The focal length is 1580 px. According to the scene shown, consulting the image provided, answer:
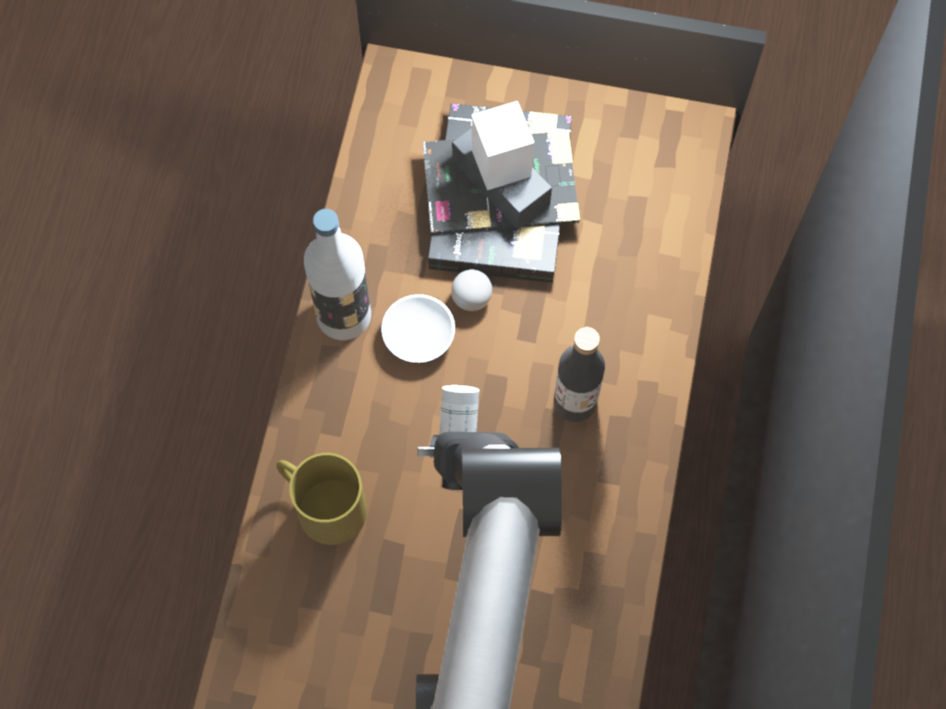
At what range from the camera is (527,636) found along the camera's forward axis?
204.6 cm

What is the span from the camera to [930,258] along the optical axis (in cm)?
320.4

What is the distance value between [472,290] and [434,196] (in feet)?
0.515

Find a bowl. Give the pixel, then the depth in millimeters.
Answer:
[418,328], 2197 millimeters

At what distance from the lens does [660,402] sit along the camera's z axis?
2.163m

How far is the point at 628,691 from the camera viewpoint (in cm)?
202.1

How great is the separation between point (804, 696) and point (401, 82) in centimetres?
108.2

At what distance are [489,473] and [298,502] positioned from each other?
1.800 feet

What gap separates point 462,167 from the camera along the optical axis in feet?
7.303

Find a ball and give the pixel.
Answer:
[471, 290]

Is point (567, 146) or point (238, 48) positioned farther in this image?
point (238, 48)

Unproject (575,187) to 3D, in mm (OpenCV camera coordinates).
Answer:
(144, -235, 2228)

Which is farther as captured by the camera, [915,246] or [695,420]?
[695,420]

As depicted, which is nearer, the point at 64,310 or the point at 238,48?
the point at 64,310

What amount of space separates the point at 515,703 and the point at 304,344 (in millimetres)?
570

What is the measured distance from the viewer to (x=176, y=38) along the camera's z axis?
338.7 centimetres

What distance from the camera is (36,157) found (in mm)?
3282

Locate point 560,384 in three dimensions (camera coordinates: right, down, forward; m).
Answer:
(0.114, 0.039, 2.060)

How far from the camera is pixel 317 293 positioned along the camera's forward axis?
206.1 cm
